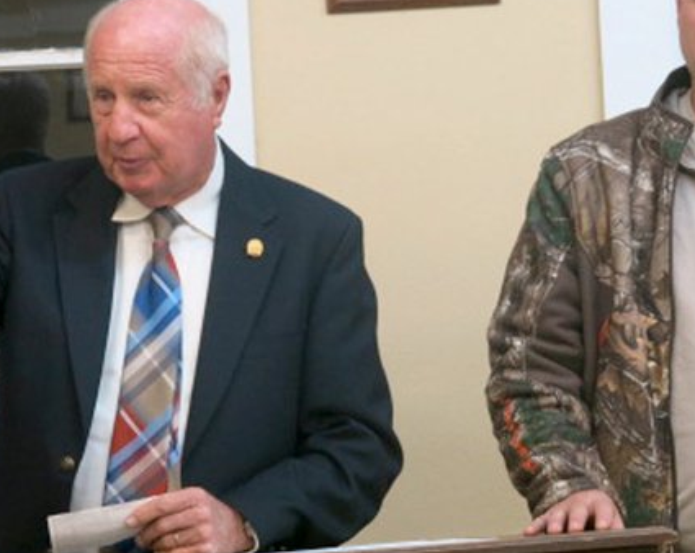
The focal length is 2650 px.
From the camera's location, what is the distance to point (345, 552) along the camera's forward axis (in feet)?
9.83

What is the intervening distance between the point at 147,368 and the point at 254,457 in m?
0.19

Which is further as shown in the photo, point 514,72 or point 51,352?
point 514,72

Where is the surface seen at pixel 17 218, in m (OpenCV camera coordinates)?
(-0.46, -0.08, 3.69)

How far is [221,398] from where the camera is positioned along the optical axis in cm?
357

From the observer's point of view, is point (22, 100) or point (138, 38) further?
point (22, 100)

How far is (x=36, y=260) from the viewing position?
12.0 feet

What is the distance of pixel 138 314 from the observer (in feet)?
11.8

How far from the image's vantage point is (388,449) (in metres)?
3.69

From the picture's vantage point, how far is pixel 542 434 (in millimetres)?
3784

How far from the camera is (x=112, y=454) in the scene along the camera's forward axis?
11.7 ft

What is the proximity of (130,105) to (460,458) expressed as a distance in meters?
1.35

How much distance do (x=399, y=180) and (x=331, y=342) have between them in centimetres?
105

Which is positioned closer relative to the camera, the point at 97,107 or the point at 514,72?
the point at 97,107

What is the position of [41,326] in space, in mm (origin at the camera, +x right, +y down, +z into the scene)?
(-414, 68, 3602)

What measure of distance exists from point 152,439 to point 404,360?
3.92ft

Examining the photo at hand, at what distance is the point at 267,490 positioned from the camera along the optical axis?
138 inches

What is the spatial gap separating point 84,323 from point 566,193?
78 centimetres

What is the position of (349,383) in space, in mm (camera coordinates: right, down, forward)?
(2, 148, 3660)

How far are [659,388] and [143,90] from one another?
0.86 meters

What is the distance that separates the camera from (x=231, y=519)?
11.1 feet
